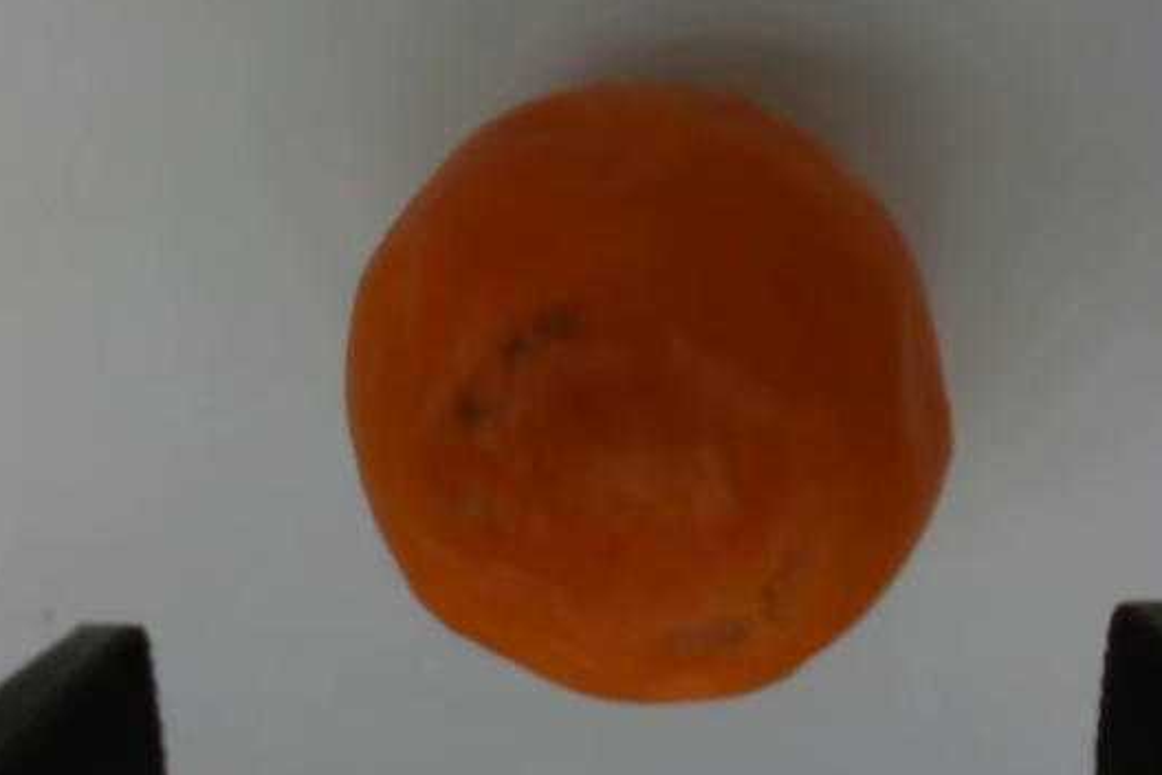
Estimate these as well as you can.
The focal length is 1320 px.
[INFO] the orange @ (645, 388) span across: 7.1 centimetres
